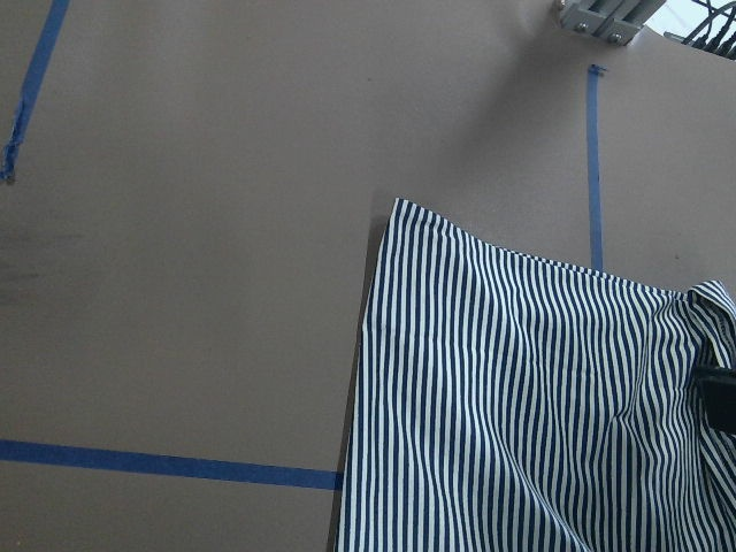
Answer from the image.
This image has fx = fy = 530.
Distance from pixel (148, 514) to pixel (444, 127)?
(a) 19 centimetres
(b) 32 centimetres
(b)
Please report the distance between the lens and pixel (589, 316).
(a) 10 centimetres
(b) 25 centimetres
(c) 38 centimetres
(d) 16 centimetres
(c)
How far do you reckon pixel (422, 174) is from pixel (589, 316)?
(a) 22 centimetres
(b) 11 centimetres
(c) 16 centimetres
(c)
What's the depth of pixel (422, 174) in this frame?
(a) 10 centimetres
(b) 19 centimetres
(c) 38 centimetres
(c)
What's the camera depth reading for pixel (148, 514)?
(a) 79 centimetres
(b) 48 centimetres
(c) 28 centimetres
(c)
What's the depth to pixel (544, 219)?
(a) 18 centimetres
(b) 40 centimetres
(b)
What's the range from the camera to pixel (330, 419)?
(a) 32 centimetres
(b) 20 centimetres
(a)
Quick check: how far is pixel (544, 219) from pixel (485, 319)?
(a) 37 centimetres
(b) 5 centimetres
(c) 19 centimetres
(d) 10 centimetres
(d)
